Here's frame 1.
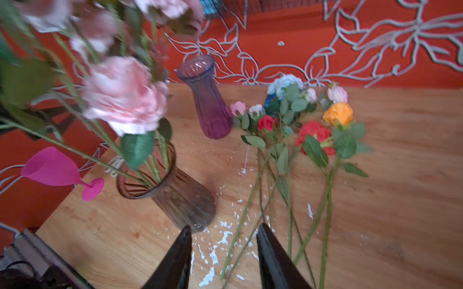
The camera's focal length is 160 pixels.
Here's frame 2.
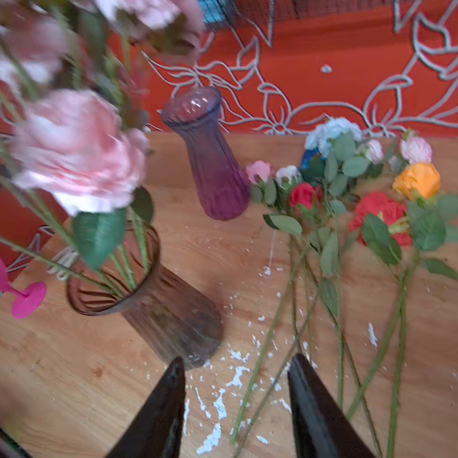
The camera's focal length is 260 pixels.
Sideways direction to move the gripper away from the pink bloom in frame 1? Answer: right
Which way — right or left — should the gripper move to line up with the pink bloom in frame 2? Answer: left
